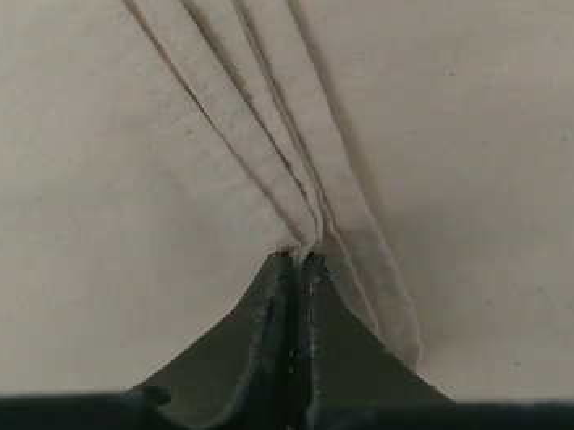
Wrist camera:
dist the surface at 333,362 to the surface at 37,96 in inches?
4
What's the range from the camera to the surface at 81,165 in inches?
6
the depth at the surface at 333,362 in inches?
3
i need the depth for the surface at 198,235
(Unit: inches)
6
